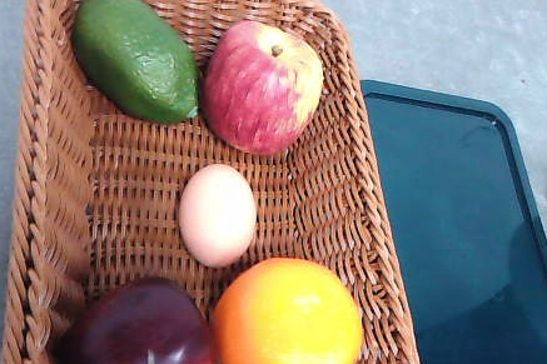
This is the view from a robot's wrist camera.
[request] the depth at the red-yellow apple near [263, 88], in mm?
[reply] 320 millimetres
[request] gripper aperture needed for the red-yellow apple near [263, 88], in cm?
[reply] 7 centimetres
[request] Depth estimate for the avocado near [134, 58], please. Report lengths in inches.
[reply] 12 inches
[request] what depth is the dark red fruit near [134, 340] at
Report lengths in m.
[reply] 0.24 metres
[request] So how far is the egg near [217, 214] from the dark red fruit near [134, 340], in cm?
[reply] 9 centimetres
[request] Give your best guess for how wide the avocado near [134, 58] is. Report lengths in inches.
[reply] 2 inches
